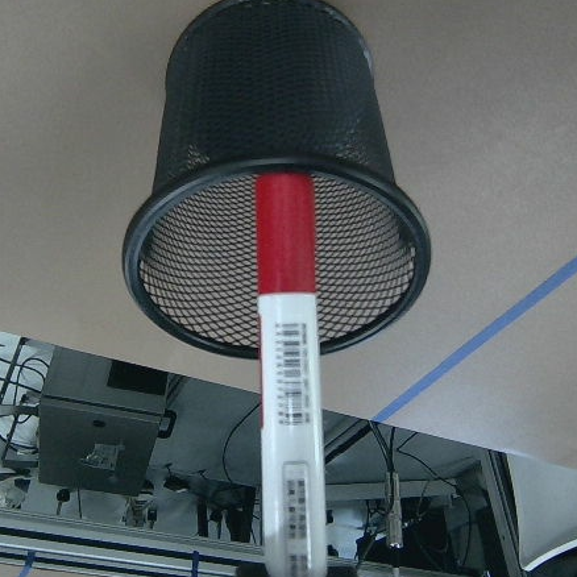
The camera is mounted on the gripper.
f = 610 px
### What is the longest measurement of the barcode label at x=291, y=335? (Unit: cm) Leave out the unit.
2.3

